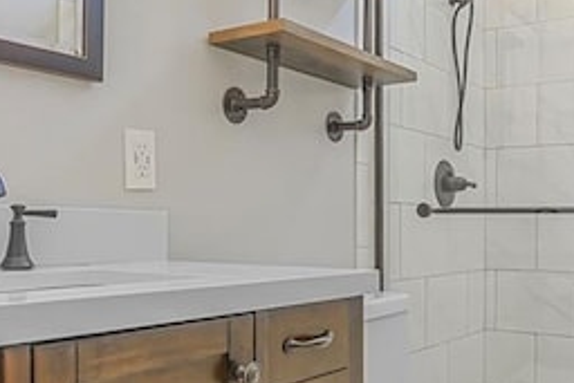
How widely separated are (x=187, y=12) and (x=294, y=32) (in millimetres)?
224

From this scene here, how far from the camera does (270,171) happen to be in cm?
176

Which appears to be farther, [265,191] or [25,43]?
[265,191]

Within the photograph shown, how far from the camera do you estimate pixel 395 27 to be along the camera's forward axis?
2.28 meters

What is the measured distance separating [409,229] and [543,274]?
633mm

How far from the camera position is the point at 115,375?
0.75m

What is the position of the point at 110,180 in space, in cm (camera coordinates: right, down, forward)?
(-32, -2, 139)

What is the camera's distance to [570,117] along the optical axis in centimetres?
256

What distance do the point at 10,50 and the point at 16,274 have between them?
36 cm

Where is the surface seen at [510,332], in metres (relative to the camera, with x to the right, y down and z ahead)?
(0.84, 0.53, 2.63)

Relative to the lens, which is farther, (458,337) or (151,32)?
(458,337)

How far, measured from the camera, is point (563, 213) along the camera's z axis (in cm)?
251

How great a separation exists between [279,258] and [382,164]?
1.84 feet

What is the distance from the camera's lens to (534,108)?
264 cm

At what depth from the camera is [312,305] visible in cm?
102

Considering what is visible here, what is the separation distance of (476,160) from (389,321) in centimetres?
104

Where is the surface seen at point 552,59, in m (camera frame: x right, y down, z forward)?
(0.98, -0.48, 2.62)

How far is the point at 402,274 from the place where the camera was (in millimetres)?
2230

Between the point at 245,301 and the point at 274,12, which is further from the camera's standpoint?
the point at 274,12

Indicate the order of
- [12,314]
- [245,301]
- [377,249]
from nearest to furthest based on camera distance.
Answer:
[12,314], [245,301], [377,249]

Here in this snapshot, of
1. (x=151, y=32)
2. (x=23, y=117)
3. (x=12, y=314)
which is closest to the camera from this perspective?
(x=12, y=314)

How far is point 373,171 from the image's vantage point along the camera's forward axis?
7.07ft

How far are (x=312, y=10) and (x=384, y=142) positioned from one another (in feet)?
1.53
